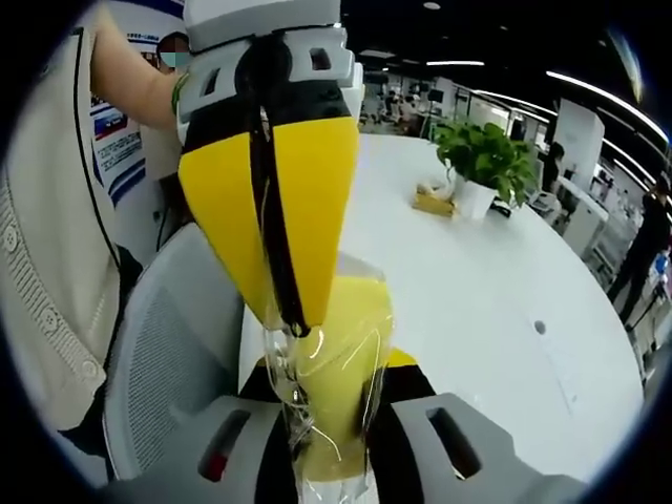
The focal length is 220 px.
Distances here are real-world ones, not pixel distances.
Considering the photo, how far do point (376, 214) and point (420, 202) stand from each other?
15.1cm

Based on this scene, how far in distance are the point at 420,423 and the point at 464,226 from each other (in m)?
0.676

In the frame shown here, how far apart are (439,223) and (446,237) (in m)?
0.072

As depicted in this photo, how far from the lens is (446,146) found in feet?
1.932

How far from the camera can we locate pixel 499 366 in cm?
27.1

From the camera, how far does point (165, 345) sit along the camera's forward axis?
0.208 meters

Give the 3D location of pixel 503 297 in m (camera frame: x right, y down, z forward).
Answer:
(0.374, 0.111, 0.390)

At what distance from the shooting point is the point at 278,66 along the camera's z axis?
6.3 centimetres

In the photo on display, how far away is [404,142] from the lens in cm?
145.0

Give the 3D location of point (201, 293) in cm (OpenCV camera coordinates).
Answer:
(-21.9, 7.2, 30.2)

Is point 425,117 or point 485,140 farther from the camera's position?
point 425,117

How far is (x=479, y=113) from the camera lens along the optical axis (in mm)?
4047

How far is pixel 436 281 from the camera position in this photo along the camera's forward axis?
0.432 meters

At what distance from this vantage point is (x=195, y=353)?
0.822 feet

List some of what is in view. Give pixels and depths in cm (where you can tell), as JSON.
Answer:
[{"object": "grey mesh office chair", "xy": [173, 357]}, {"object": "white pot", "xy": [475, 201], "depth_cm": 58.6}, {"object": "large white round table", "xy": [494, 305], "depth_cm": 37.7}]

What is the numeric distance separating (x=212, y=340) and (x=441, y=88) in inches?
247.46

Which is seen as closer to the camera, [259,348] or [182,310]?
[182,310]

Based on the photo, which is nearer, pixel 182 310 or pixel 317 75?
pixel 317 75
